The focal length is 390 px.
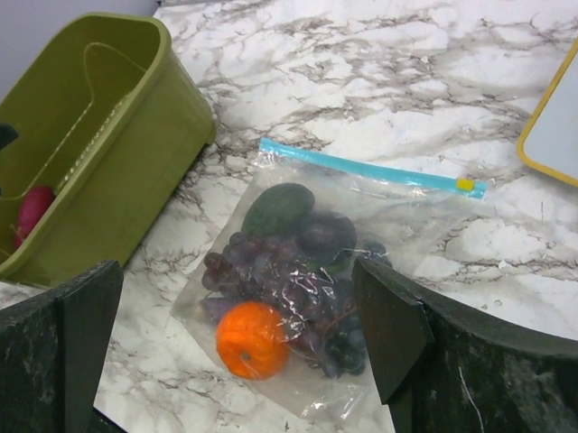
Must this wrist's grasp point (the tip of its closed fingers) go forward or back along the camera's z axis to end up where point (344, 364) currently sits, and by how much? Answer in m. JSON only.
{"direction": "forward", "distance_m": 0.188}

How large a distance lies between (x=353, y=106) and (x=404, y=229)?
0.188m

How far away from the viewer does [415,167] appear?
456mm

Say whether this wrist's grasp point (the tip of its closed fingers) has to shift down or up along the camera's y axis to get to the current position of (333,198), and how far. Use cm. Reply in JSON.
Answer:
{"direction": "up", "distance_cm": 4.2}

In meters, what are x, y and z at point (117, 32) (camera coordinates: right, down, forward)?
(-0.253, -0.272, 0.558)

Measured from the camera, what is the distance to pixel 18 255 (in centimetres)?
37.8

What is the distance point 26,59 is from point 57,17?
10.3 centimetres

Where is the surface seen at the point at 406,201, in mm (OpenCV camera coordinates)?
(128, -16, 442)

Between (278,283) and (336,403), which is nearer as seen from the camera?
(278,283)

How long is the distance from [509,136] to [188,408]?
0.456 meters

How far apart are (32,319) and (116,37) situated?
605mm

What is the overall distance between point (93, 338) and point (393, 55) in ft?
1.745

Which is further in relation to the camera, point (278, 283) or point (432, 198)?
point (432, 198)

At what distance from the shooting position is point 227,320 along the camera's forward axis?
14.13 inches

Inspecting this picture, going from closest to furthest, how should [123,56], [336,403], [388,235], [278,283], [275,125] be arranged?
1. [278,283]
2. [336,403]
3. [388,235]
4. [275,125]
5. [123,56]

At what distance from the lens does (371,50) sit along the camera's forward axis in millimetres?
556

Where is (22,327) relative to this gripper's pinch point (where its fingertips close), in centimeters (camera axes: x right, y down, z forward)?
(-3.8, 0.5, -6.9)

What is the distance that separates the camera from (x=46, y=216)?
38.8 cm

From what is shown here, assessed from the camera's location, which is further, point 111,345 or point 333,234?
point 111,345

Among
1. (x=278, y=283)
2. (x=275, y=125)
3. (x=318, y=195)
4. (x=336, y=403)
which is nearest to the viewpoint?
(x=278, y=283)

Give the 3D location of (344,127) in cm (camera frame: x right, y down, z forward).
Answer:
(7.0, -11.5, 51.4)

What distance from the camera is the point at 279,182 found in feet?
1.684

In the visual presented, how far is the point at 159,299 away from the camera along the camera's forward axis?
0.499m

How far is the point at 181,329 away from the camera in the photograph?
0.469 metres

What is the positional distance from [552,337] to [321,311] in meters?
0.259

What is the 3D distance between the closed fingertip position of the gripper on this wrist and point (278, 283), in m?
0.206

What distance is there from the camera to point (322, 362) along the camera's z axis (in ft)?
1.103
